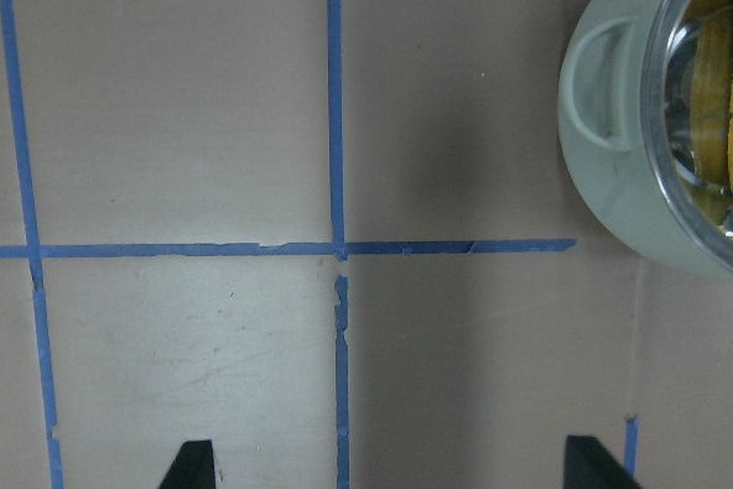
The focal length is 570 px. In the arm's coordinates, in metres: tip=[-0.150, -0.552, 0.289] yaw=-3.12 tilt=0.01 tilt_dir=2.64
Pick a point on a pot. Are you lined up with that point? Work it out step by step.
Pot: pixel (617, 157)
Spot straight below the gripper: (356, 276)
Gap right in the image: about 0.149 m
Gap up in the image: about 0.085 m
Image right, in the arm's axes = (cos(yaw), sin(yaw)) = (cos(-3.12), sin(-3.12)) = (-1.000, -0.022)
Image up, in the arm's axes = (-sin(yaw), cos(yaw)) = (0.022, -1.000)
Move = gap right * image right + gap up * image up = 0.149 * (-1.000, -0.022) + 0.085 * (0.022, -1.000) = (-0.147, -0.088) m
New position = tip + move = (-0.150, -0.552) + (-0.147, -0.088) = (-0.297, -0.640) m
Length of the move = sqrt((-0.147)^2 + (-0.088)^2) = 0.171 m
Lined up (within 0.02 m)? 0.171 >= 0.02, so no
